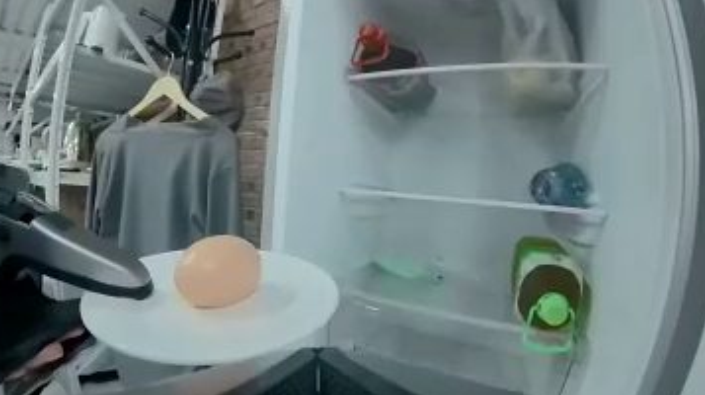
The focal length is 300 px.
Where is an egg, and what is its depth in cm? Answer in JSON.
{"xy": [220, 271], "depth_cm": 16.4}
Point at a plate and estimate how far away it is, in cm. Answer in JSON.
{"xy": [293, 303], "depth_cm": 18.0}
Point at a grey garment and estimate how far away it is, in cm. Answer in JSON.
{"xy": [166, 180], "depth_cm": 64.8}
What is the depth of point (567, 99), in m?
0.434
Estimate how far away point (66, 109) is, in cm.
141.6
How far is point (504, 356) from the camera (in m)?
0.364
